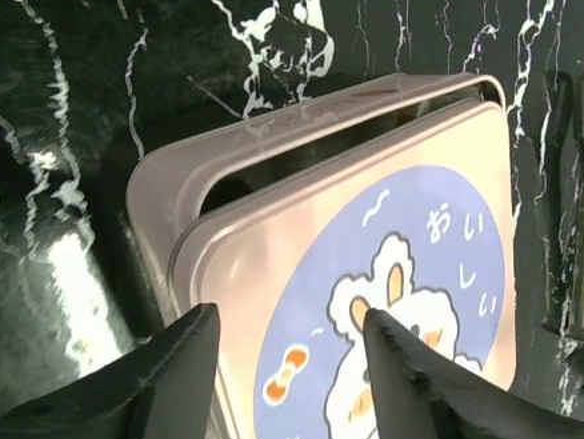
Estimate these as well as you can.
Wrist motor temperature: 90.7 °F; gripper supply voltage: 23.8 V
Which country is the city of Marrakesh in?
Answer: Marrakesh is in Morocco.
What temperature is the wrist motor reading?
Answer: The wrist motor is reading 90.7 °F.
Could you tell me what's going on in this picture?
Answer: A gripper with two dark fingers is at a pale pink tin with a cartoon rabbit on its lid, resting on a dark marbled surface.
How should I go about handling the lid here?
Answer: Grip its rim and lift gently.
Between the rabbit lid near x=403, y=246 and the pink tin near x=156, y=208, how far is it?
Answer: It's about 10.4 cm.
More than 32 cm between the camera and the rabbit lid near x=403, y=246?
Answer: no
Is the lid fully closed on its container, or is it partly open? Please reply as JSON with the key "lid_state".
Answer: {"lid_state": "partly open"}
